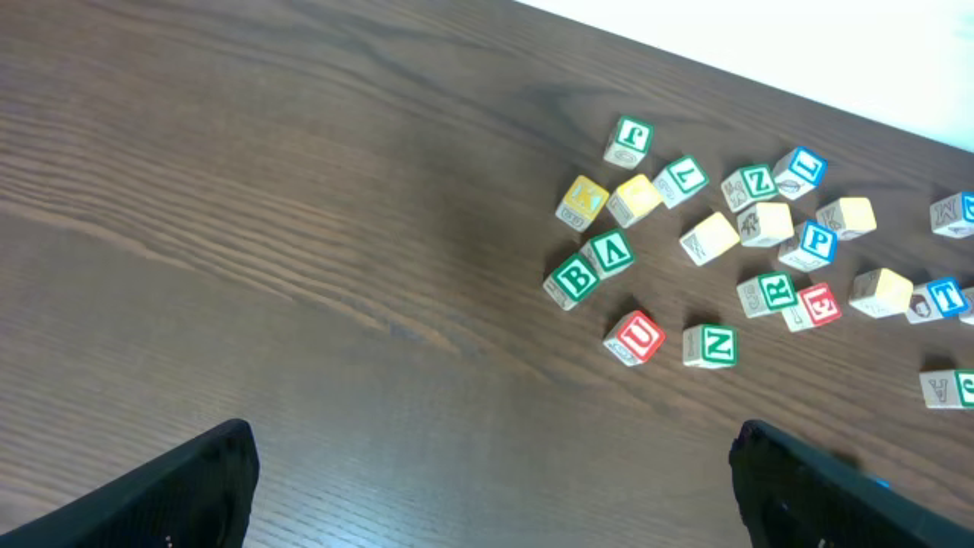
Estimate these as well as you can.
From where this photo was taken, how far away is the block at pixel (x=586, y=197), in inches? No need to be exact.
~16 inches.
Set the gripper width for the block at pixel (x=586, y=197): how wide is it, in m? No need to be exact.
~0.03 meters.
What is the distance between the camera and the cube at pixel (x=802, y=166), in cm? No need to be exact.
~44 centimeters.
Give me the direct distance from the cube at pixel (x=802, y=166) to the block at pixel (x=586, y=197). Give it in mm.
~207 millimeters.
